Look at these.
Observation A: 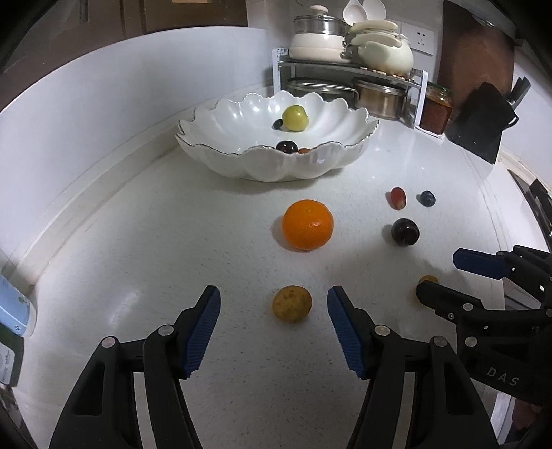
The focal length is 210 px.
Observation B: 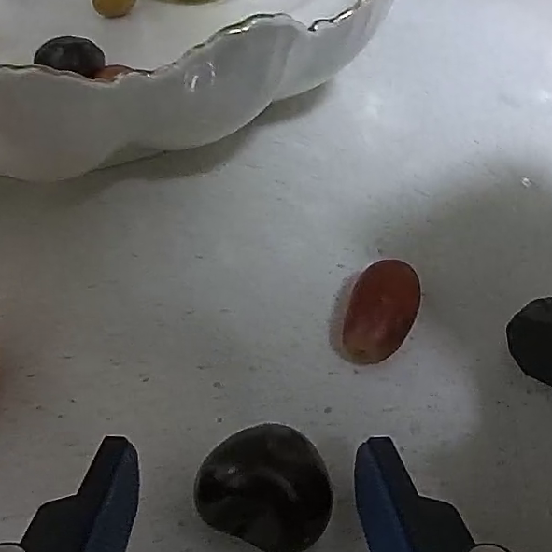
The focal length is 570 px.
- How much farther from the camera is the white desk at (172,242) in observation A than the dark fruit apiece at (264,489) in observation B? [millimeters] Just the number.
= 90
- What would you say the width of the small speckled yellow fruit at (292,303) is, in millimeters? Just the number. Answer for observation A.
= 27
